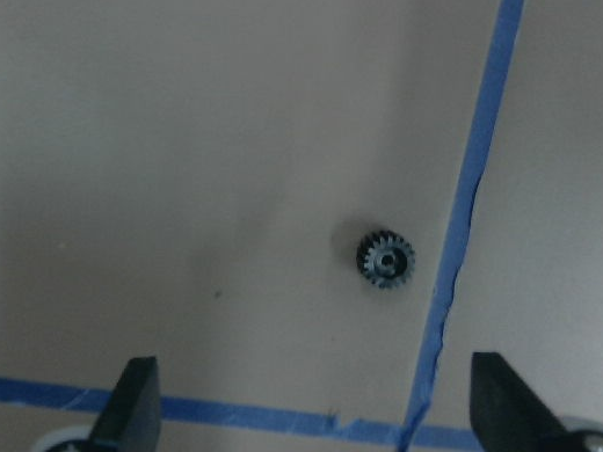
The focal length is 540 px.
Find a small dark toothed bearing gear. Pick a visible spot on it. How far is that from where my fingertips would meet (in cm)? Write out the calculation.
Where the fingertips would meet: pixel (311, 368), depth: about 16.0 cm
Small dark toothed bearing gear: pixel (386, 257), depth: about 21.8 cm
Ahead = object depth - fingertip depth = 21.8 - 16.0 = 5.8 cm
Right of the fingertips: about 3.5 cm
Down from the fingertips: about -2.4 cm
Distance = sqrt(ahead^2 + right^2 + down^2) = sqrt(5.8^2 + 3.5^2 + (-2.4)^2) = 7.2 cm
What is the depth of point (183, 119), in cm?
20.6
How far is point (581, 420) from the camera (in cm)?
24.1
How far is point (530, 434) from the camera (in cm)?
11.1
